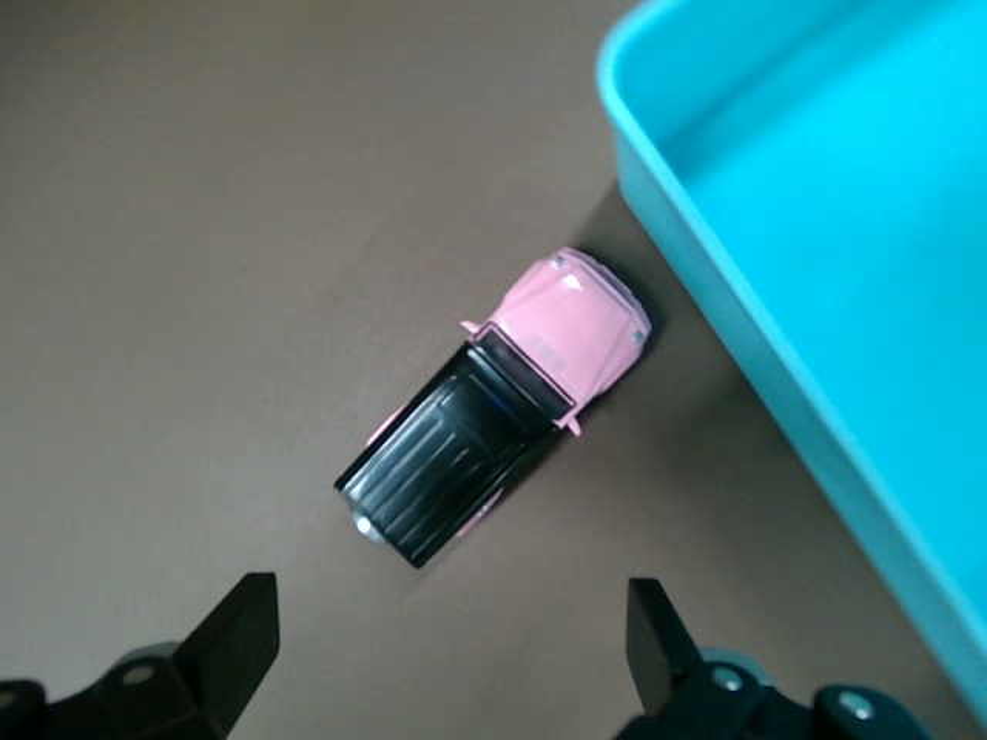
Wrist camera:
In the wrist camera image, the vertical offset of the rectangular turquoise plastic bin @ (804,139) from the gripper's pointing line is 0.140 m up.
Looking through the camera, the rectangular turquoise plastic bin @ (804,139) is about 0.223 m away.
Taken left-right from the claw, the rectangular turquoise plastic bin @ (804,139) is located 0.127 m to the right.
